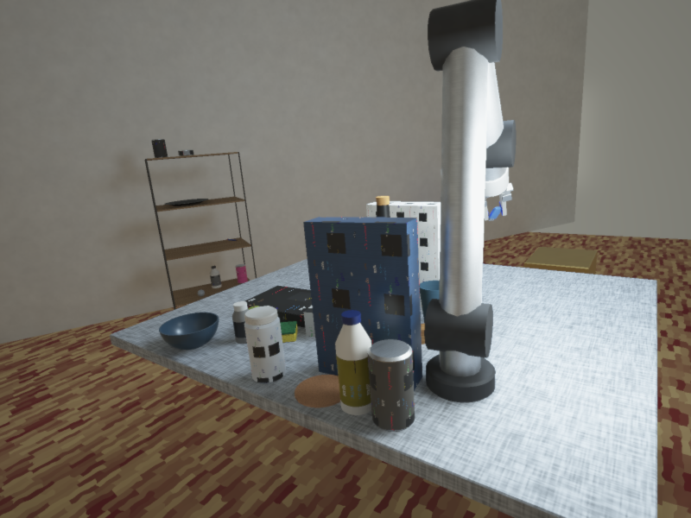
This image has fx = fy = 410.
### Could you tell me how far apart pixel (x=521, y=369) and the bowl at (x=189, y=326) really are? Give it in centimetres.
~74.5 centimetres

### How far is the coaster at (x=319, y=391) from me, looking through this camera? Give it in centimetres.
~72.9 centimetres

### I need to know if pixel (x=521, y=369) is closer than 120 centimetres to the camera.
Yes

